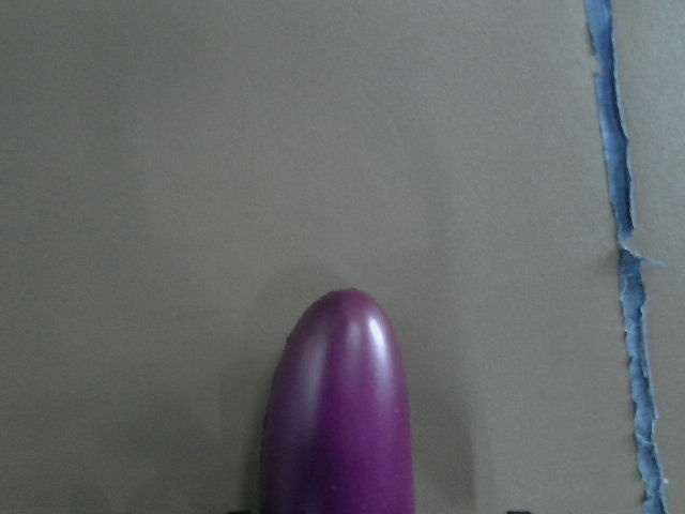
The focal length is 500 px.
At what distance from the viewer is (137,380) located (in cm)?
15.4

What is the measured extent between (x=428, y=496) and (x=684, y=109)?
0.158m

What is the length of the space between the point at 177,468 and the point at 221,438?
1.6 cm

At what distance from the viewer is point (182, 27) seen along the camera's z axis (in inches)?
6.30

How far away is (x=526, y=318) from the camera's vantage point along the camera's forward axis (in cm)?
16.5

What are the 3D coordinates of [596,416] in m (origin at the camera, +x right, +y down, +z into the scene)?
(0.084, 0.052, 0.165)

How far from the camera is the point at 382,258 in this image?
162 mm

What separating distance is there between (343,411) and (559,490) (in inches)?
3.44

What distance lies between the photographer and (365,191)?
6.39 inches

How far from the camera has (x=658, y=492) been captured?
16.5cm

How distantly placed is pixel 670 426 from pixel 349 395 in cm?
11.7

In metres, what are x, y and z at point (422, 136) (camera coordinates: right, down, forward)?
(0.026, -0.041, 0.165)

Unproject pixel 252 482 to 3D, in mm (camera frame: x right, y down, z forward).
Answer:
(-28, 70, 156)

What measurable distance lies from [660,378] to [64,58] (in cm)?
22.1

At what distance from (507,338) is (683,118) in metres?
0.099

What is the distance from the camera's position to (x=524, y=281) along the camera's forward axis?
0.165 m

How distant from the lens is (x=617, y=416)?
165 mm

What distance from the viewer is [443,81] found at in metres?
0.166
